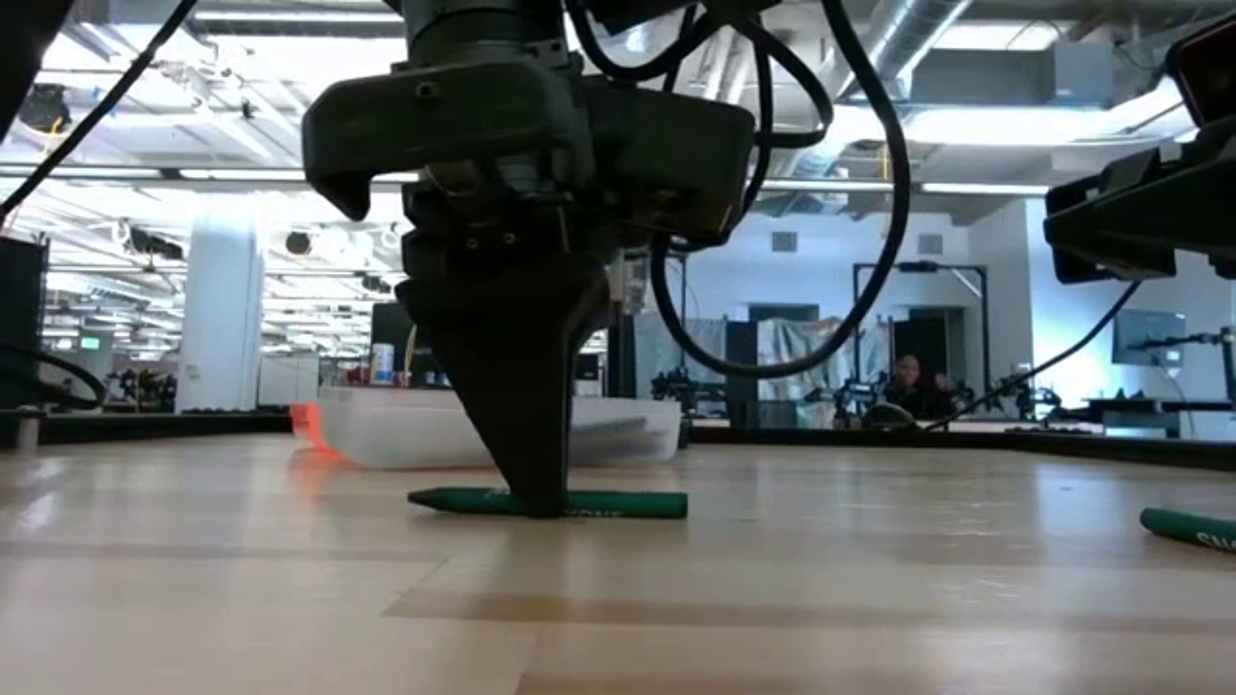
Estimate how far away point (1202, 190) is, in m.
0.240
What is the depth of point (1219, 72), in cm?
27.8
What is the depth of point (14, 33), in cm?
34.3
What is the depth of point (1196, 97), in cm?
29.1
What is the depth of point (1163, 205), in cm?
24.3
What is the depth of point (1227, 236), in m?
0.239
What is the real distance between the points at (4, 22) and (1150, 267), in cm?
58.7
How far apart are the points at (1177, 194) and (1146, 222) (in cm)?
1.5
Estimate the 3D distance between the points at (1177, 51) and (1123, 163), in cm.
5.1
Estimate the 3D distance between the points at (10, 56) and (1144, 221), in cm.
56.0
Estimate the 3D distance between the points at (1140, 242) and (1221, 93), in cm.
10.1
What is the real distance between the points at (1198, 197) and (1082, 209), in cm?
3.8
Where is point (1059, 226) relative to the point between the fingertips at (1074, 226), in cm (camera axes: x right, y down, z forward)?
0.1, -0.2, 1.1
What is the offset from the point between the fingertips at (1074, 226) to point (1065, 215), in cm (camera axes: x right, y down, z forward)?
0.4, -0.7, 1.1
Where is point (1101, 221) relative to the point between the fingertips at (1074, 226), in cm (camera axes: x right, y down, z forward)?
0.0, 0.0, -1.4
